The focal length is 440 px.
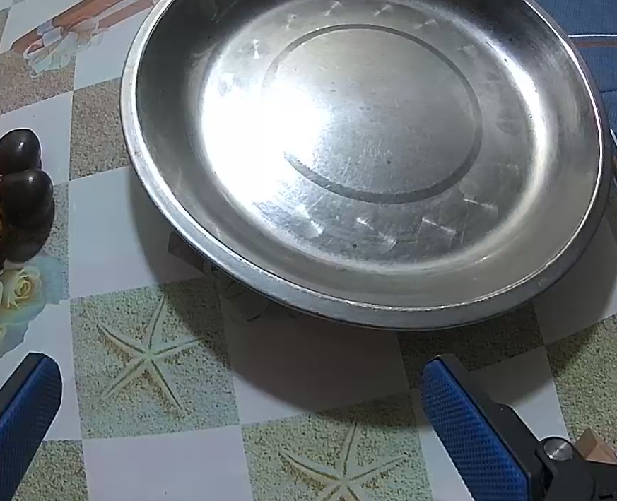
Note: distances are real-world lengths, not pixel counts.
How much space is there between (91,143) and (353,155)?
13.1 cm

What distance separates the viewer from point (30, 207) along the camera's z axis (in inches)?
6.47

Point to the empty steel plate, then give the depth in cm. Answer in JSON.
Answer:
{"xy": [367, 131], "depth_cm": 20.2}

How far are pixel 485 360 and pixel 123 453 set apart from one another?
151mm

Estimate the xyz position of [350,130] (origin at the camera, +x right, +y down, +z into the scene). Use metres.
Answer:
(0.021, -0.057, 0.202)

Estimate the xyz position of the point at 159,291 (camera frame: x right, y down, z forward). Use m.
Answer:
(-0.062, 0.017, 0.172)

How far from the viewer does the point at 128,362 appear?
0.16 m

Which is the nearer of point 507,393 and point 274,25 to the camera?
point 507,393

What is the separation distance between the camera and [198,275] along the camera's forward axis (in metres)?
0.17

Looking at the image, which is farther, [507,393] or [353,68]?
[353,68]

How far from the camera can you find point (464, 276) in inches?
6.74

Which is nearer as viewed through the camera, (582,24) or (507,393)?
(507,393)

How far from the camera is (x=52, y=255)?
175 mm

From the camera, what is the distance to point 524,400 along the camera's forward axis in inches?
6.32

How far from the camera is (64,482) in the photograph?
0.14m

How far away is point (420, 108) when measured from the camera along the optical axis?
20.8 centimetres

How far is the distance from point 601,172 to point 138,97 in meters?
0.21

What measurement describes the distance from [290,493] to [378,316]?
7.5 centimetres
